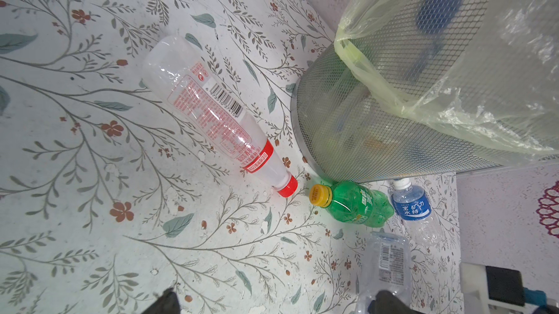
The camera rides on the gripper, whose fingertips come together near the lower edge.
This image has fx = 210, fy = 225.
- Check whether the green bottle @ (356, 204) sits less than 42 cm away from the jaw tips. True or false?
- True
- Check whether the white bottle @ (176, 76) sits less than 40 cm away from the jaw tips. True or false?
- True
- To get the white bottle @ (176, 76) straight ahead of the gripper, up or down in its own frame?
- Up
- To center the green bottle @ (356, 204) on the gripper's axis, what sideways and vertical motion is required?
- Right by 10.8 cm / down by 7.5 cm
